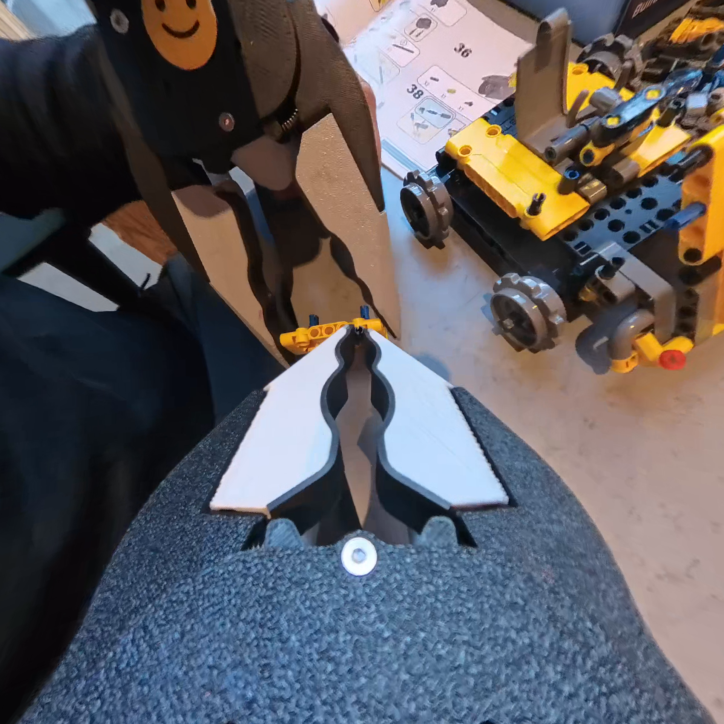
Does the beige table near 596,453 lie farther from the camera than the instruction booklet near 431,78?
No
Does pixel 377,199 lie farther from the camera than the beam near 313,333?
No
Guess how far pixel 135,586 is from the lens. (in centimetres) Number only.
5.1
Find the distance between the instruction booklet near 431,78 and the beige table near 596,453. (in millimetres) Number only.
261
